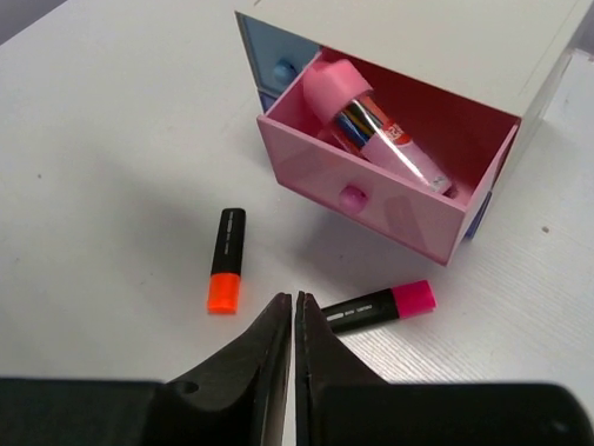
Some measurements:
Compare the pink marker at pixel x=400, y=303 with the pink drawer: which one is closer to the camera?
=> the pink drawer
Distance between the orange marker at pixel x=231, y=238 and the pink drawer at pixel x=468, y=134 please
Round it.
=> approximately 23cm
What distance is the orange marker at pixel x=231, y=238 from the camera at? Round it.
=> approximately 43cm
